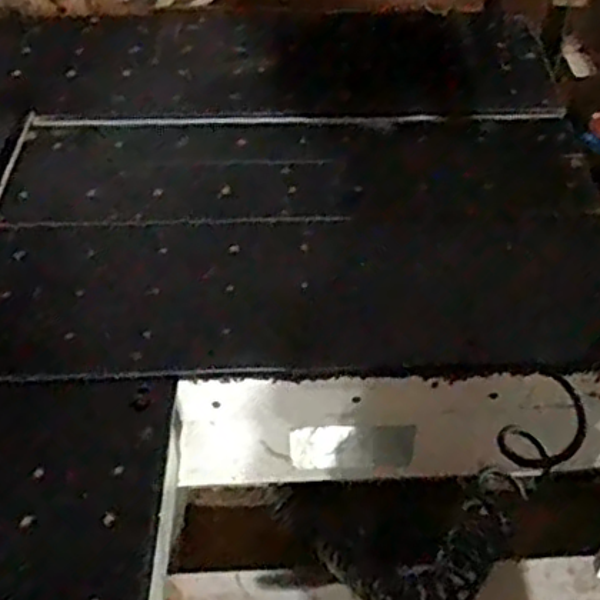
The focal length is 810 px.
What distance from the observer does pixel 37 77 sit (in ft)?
4.28

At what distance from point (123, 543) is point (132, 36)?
847 millimetres

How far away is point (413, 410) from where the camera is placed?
0.97m

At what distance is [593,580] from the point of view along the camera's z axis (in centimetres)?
148.5

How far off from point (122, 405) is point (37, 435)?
0.09 meters

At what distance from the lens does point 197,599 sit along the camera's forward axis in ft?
4.79

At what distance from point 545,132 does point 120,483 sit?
78.6 cm

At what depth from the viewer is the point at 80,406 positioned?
879 mm

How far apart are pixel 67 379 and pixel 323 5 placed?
0.94m

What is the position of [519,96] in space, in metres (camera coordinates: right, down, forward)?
(0.384, -0.356, 1.364)

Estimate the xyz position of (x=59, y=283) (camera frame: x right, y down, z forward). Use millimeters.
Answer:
(-286, -22, 1006)

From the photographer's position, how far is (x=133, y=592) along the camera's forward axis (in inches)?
29.28

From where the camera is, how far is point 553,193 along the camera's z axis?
1.13m

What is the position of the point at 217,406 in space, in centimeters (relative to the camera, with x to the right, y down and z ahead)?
(-9.1, 11.9, 94.6)

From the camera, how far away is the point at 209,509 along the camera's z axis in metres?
1.71

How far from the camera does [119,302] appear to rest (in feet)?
3.25
